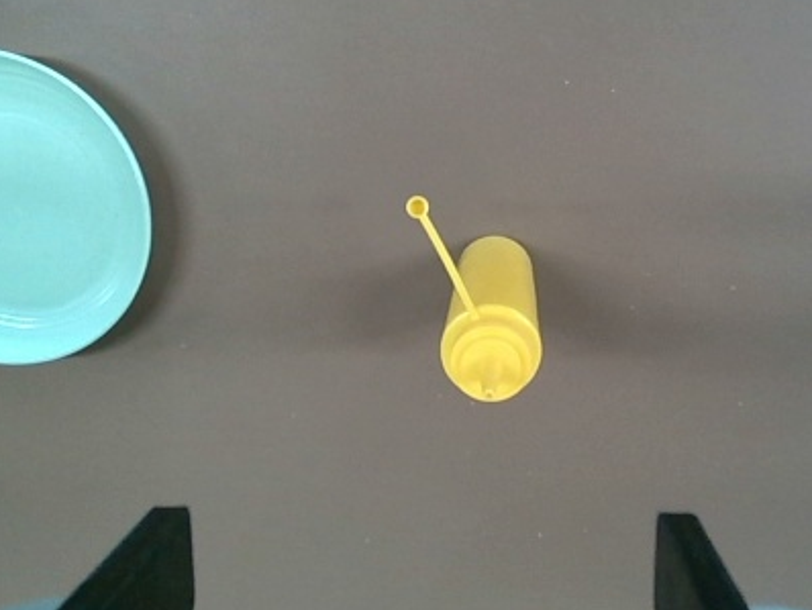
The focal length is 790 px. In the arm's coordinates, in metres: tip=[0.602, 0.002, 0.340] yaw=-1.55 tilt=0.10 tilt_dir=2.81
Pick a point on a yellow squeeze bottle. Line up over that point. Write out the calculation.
Yellow squeeze bottle: pixel (492, 331)
Spot straight below the gripper: (479, 222)
Error right in the image ≈ 0.010 m
Error up in the image ≈ -0.022 m
Image right, in the arm's axes = (cos(yaw), sin(yaw)) = (cos(-1.55), sin(-1.55)) = (0.021, -1.000)
Image up, in the arm's axes = (-sin(yaw), cos(yaw)) = (1.000, 0.021)
Move = error right * image right + error up * image up = 0.010 * (0.021, -1.000) + (-0.022) * (1.000, 0.021) = (-0.022, -0.010) m
Goal = tip + move = (0.602, 0.002) + (-0.022, -0.010) = (0.580, -0.008) m
Length of the move = sqrt((-0.022)^2 + (-0.010)^2) = 0.024 m
Lined up already (within 0.02 m)? 0.024 >= 0.02, so no
